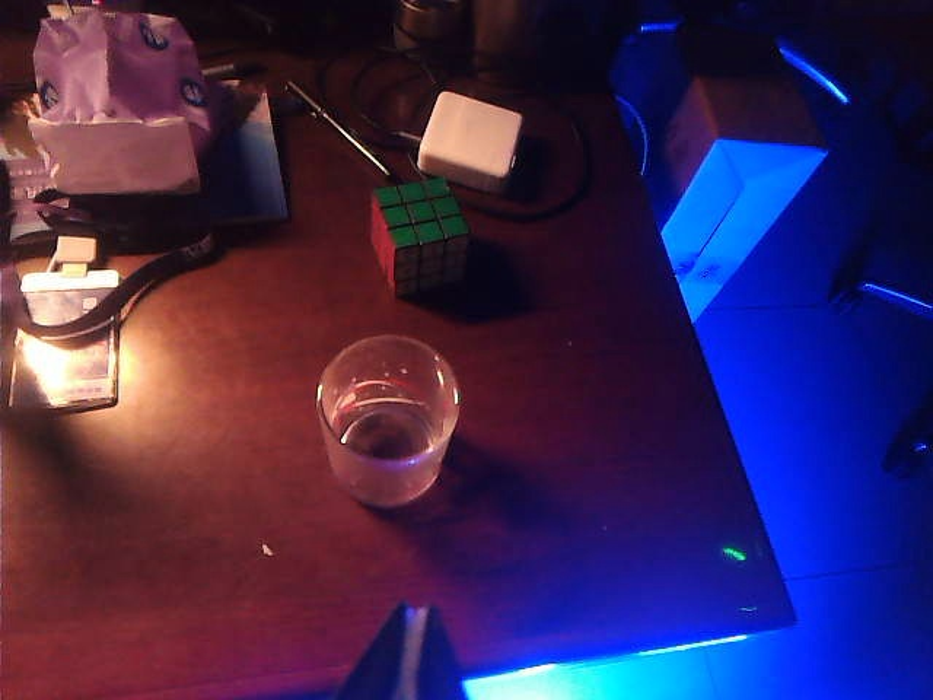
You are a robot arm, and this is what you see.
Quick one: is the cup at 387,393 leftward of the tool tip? yep
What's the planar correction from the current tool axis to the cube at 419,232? 3.7 cm to the left, 7.5 cm down
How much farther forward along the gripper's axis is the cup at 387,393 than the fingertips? approximately 30.8 cm
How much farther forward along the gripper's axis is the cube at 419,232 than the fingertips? approximately 39.0 cm
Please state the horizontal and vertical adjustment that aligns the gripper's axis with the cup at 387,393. 5.5 cm to the left, 15.9 cm down
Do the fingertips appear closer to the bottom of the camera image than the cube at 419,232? yep
